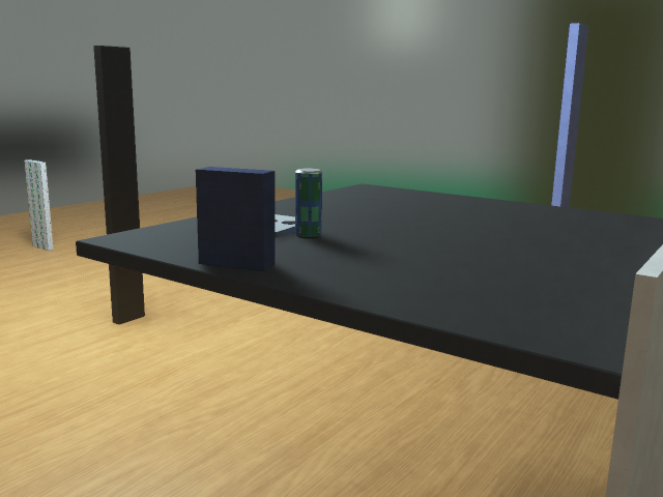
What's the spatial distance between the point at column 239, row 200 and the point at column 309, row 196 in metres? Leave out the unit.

0.25

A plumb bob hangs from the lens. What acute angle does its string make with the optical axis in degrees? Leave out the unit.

76

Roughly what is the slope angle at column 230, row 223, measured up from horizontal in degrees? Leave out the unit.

90

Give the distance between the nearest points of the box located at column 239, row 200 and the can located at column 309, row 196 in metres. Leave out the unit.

0.20

